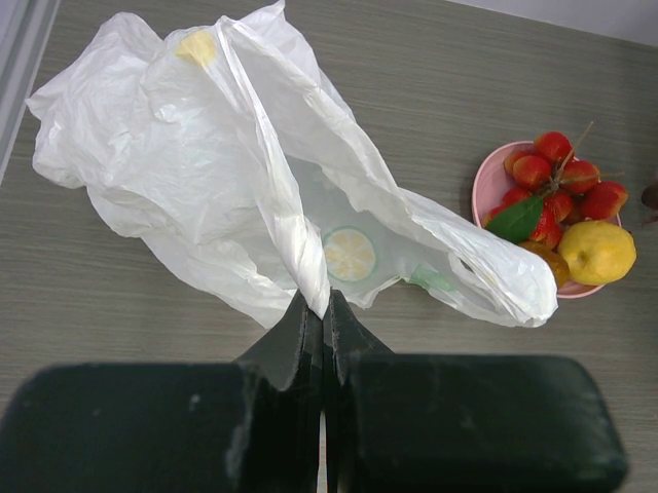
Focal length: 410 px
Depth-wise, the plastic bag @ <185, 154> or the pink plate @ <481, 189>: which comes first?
The plastic bag sits closer.
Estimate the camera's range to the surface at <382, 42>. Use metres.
0.534 m.
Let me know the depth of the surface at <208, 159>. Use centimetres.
Maybe 16.3 cm.
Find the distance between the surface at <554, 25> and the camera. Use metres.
0.618 m.
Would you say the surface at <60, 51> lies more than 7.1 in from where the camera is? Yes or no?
yes
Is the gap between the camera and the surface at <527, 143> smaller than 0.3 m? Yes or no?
no
